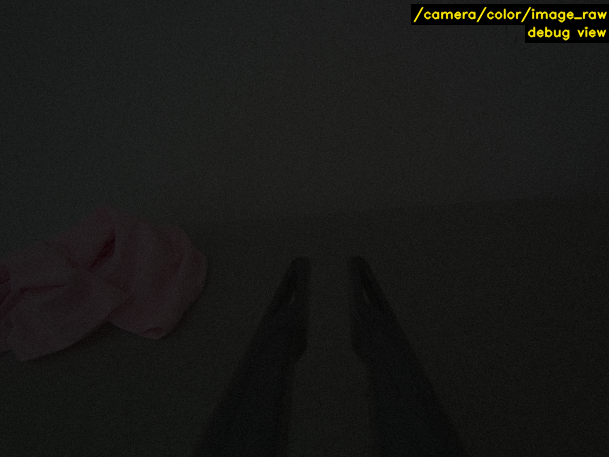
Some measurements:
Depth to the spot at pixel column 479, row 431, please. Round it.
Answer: 0.18 m
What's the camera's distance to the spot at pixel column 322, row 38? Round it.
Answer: 0.42 m
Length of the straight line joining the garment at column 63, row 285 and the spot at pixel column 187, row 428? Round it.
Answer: 0.17 m
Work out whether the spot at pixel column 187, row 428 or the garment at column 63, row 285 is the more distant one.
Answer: the garment at column 63, row 285
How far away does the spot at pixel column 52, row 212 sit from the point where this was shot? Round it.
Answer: 0.62 m
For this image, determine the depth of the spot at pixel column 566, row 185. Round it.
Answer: 0.54 m
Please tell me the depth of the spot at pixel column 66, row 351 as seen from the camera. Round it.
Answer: 0.29 m
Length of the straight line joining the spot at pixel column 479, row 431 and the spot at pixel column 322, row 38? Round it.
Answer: 0.46 m
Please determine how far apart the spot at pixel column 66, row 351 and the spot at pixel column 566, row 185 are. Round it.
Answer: 0.77 m
